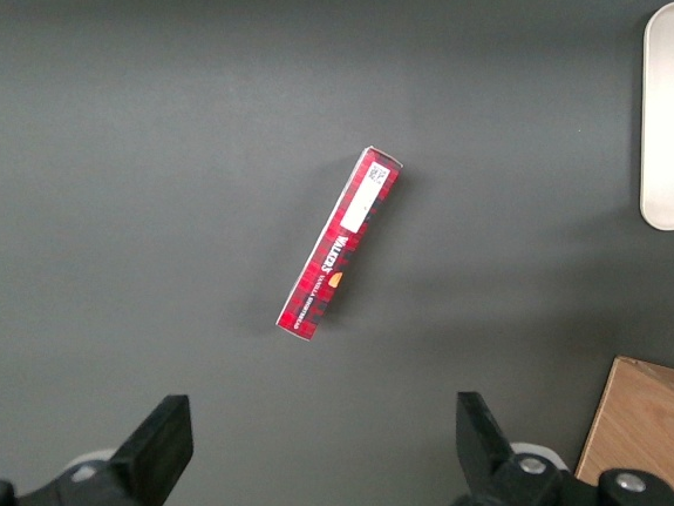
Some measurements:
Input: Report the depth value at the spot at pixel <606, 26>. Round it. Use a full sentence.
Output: The depth of the spot at pixel <606, 26> is 52cm.
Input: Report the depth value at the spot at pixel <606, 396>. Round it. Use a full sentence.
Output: The depth of the spot at pixel <606, 396> is 57cm.
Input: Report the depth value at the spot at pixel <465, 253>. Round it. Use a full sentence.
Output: The depth of the spot at pixel <465, 253> is 56cm.
